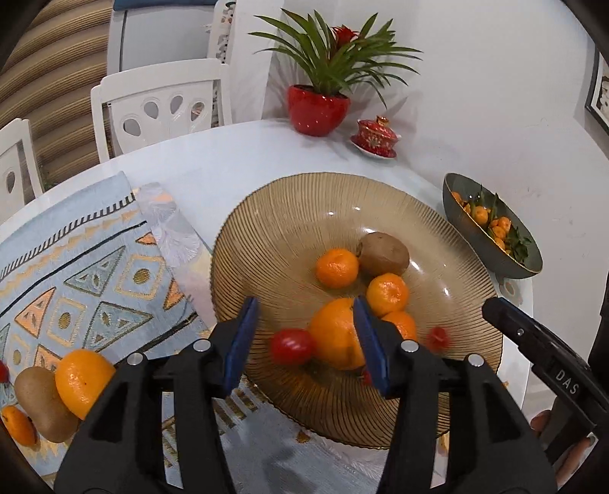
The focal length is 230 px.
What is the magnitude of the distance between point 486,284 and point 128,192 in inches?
18.31

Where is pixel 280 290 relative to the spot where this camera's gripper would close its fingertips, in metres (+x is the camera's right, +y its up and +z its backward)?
(-0.022, -0.009, -0.082)

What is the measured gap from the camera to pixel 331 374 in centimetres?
16.5

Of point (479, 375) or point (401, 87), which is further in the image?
point (401, 87)

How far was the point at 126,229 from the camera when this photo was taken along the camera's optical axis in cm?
20.5

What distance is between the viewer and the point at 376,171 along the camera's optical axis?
472mm

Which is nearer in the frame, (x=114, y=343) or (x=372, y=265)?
(x=114, y=343)

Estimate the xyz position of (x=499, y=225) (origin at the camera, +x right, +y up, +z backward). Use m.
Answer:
(0.422, 0.040, -0.376)

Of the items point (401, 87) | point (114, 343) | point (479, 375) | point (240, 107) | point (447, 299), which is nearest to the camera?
point (479, 375)

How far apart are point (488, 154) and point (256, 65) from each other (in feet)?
2.033

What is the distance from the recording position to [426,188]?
48.8 centimetres

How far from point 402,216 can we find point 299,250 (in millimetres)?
137

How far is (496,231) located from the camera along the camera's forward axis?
36.8cm

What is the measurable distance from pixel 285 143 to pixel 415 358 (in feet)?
1.605

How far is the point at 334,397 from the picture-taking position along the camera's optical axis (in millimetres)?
144

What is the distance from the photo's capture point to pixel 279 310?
0.200 metres

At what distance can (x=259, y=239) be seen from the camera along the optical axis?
0.689 feet

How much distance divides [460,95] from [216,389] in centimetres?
61.8

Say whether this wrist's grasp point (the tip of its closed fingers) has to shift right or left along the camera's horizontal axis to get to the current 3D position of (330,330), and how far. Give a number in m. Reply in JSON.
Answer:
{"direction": "right", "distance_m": 0.019}

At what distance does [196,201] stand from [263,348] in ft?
0.714

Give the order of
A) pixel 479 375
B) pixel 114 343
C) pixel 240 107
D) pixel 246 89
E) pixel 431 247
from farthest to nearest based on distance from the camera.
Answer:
pixel 240 107 → pixel 246 89 → pixel 431 247 → pixel 114 343 → pixel 479 375

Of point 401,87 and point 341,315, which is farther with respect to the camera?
point 401,87

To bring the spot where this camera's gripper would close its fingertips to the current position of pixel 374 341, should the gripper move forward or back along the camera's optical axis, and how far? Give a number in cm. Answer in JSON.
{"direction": "back", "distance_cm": 4.9}

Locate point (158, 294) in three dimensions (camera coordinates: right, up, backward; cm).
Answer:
(-12.8, -4.4, -17.4)

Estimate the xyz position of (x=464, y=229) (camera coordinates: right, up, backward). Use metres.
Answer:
(0.246, 0.022, -0.300)

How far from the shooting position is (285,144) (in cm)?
46.9

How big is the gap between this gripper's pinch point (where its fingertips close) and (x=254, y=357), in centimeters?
5.1
